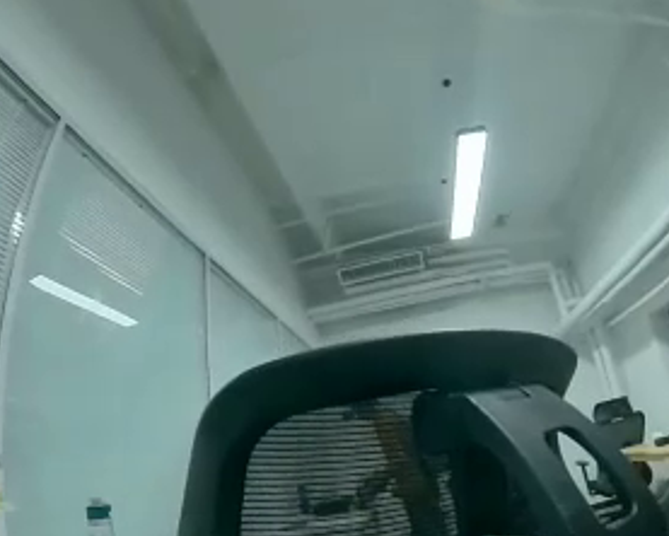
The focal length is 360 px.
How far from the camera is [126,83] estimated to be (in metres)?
1.72

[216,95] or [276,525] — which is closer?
[276,525]

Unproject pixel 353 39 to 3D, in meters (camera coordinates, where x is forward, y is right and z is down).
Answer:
(2.179, 0.098, -1.399)

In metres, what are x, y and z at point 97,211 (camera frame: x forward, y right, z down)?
(1.359, -0.923, -0.262)

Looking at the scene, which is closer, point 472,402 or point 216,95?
point 472,402

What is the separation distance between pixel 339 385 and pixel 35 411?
112.2cm

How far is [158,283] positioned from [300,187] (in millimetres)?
1803

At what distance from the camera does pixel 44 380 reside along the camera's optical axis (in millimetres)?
900

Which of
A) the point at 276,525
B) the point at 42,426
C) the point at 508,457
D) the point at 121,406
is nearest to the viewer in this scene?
the point at 508,457

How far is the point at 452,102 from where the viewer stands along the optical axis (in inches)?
103.27

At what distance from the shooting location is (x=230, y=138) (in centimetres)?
281.6

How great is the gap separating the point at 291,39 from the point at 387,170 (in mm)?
1359

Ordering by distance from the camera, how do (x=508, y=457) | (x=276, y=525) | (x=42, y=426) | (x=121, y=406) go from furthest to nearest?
(x=121, y=406) > (x=42, y=426) > (x=276, y=525) > (x=508, y=457)

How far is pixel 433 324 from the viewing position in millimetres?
3843

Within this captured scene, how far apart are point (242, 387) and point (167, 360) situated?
1.54 m

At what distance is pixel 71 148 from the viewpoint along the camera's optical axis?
1.28m

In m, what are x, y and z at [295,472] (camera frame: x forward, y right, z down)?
(0.166, -0.022, 0.103)

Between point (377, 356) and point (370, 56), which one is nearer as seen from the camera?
point (377, 356)

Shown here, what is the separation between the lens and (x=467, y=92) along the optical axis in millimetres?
2554

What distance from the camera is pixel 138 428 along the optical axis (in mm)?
1189

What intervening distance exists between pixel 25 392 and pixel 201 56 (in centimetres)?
218.7

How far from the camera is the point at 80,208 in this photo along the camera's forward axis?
1.27 meters

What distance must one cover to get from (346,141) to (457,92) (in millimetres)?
878
